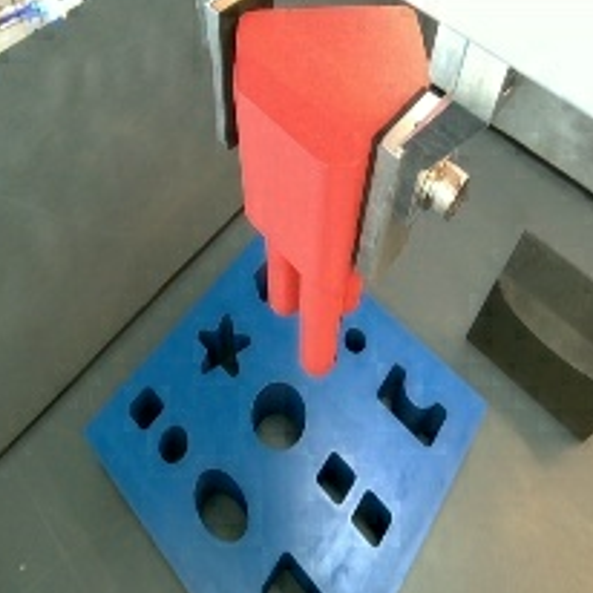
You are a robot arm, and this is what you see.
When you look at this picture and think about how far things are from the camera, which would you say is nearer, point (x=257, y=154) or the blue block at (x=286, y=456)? point (x=257, y=154)
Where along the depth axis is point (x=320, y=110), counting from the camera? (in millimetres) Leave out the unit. 116
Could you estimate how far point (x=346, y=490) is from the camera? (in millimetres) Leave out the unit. 361
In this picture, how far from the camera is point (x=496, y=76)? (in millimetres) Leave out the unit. 89
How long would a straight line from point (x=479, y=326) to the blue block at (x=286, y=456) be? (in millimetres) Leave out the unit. 215
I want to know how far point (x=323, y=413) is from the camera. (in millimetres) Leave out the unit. 361
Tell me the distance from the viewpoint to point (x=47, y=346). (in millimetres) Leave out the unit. 388
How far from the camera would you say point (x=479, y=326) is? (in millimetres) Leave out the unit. 436
